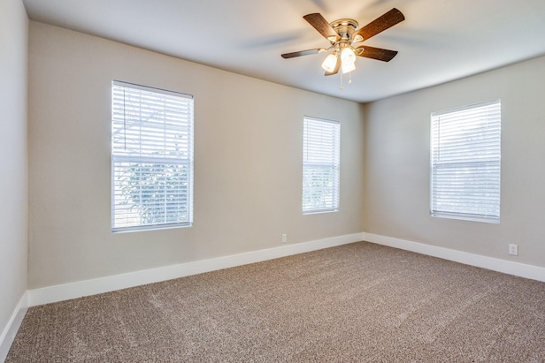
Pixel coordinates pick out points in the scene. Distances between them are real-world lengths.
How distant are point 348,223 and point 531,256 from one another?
2.44 metres

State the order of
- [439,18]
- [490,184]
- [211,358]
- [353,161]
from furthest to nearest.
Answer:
[353,161]
[490,184]
[439,18]
[211,358]

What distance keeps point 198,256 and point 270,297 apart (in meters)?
1.15

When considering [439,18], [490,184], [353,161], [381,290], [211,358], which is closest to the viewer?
[211,358]

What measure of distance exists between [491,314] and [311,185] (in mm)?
2726

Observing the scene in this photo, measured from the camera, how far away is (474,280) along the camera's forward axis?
10.3 ft

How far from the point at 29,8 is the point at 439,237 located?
5303 millimetres

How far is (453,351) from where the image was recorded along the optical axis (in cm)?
185

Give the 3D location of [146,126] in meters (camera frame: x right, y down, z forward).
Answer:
(-1.38, -0.60, 3.08)

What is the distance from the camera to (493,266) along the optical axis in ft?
11.5

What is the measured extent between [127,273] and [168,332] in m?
1.15

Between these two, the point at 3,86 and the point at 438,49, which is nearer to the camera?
the point at 3,86

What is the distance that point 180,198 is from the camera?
333 cm

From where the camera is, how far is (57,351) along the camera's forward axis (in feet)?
6.15

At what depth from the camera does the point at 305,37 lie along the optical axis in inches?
108

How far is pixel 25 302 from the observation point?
2419 millimetres

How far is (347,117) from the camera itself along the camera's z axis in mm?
4956

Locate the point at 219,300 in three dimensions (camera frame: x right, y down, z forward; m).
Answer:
(-0.50, 1.13, 2.65)

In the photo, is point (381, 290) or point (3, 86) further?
point (381, 290)

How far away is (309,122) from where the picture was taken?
4.51 metres

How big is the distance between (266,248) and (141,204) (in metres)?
1.79

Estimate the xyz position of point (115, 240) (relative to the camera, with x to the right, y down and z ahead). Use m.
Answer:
(-1.62, 0.61, 2.91)
